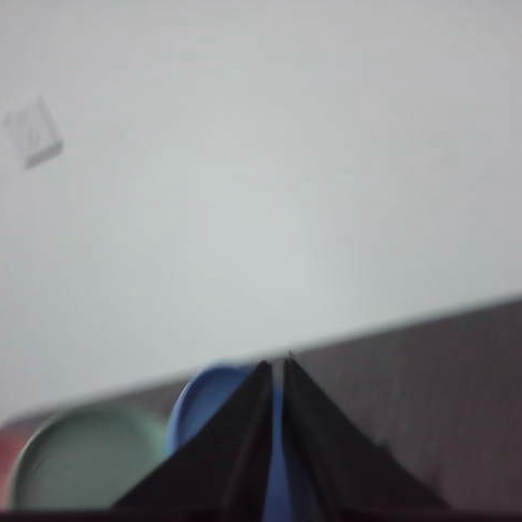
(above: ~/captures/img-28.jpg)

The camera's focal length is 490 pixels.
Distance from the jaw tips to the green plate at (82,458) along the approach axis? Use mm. 241 millimeters
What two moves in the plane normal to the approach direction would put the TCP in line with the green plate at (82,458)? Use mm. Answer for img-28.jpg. left: 171 millimeters / down: 252 millimeters
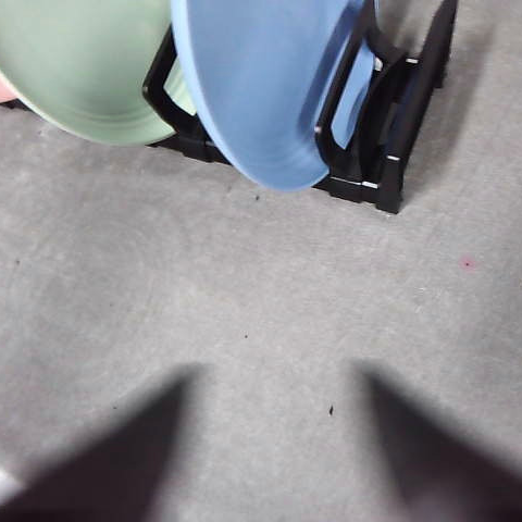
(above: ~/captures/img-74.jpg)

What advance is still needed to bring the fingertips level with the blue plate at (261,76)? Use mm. 203 millimeters
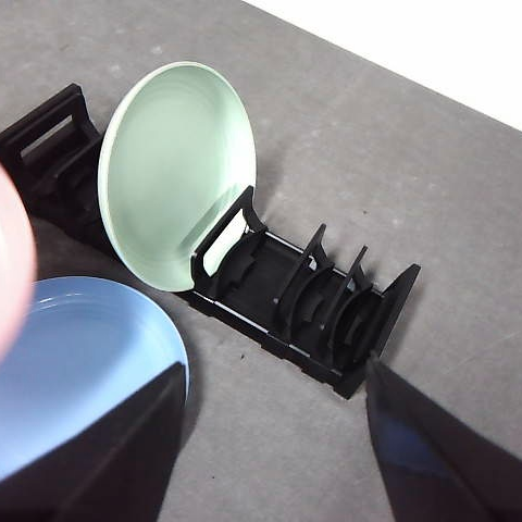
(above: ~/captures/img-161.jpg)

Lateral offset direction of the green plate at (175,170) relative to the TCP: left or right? left
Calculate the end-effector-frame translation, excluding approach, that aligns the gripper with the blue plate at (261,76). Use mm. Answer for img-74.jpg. left: 8 millimeters / up: 68 millimeters
